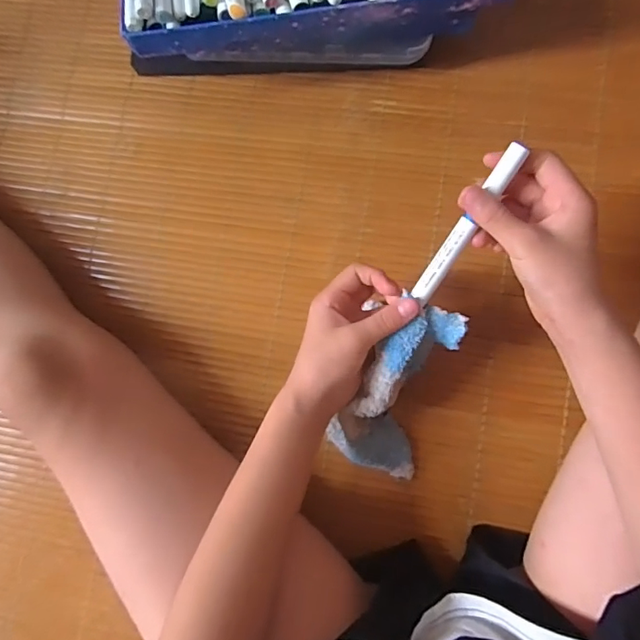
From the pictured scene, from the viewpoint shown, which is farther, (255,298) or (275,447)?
(255,298)

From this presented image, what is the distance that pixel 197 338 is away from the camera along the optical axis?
0.403 meters

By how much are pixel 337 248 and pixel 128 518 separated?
9.79 inches

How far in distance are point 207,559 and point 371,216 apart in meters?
0.276

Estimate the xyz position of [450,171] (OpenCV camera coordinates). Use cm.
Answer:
(11.1, -12.6, 39.4)

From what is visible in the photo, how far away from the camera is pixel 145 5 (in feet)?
1.034

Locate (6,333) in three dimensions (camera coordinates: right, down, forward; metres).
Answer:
(-0.230, 0.010, 0.353)

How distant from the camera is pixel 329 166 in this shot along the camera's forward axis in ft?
1.326

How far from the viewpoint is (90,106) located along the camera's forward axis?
43.9 centimetres

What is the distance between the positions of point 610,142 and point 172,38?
349 millimetres

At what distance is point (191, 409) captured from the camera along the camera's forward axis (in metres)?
0.382

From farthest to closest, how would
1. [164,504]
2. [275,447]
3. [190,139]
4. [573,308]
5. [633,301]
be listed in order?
[190,139]
[633,301]
[164,504]
[275,447]
[573,308]

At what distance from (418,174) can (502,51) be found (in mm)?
131

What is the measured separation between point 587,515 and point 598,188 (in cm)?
24.8

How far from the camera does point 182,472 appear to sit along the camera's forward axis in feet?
1.117

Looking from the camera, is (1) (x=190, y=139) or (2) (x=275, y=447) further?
(1) (x=190, y=139)

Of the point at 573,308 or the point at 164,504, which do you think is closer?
the point at 573,308

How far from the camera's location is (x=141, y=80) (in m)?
0.434

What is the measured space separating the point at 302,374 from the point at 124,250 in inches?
8.95

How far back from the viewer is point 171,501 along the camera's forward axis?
331 mm

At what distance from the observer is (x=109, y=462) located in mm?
324

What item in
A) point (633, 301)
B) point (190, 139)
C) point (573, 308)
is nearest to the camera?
point (573, 308)

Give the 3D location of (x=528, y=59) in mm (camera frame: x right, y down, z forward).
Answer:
(178, -224, 393)
